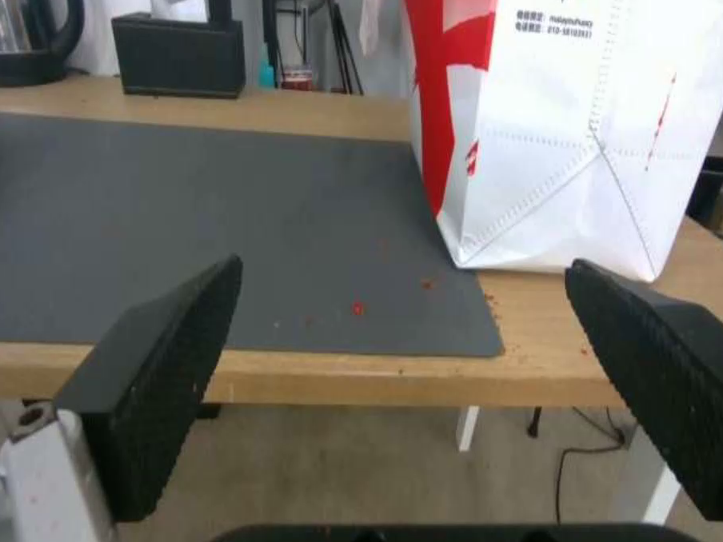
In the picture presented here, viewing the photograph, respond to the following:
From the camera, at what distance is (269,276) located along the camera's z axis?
0.325m

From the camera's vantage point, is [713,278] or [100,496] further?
[713,278]

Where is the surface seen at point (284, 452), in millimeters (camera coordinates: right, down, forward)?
(-227, 403, 1148)

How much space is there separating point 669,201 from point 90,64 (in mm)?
988

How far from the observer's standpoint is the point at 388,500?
1.089 m

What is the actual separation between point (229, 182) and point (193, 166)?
0.211 ft

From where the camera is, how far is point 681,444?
7.9 cm

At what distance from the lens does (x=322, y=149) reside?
0.570 metres

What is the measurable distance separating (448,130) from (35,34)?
2.535ft

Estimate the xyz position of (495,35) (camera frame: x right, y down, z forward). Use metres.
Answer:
(0.098, -0.129, 0.279)

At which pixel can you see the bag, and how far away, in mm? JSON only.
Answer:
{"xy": [561, 127], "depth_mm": 294}

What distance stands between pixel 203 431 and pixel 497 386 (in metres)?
1.105

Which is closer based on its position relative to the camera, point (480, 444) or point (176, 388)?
point (176, 388)

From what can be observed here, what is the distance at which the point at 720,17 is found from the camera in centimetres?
26.3

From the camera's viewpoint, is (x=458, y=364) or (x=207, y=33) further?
(x=207, y=33)

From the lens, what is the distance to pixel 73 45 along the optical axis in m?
0.725

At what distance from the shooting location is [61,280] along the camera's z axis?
304 millimetres

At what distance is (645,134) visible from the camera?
0.292m
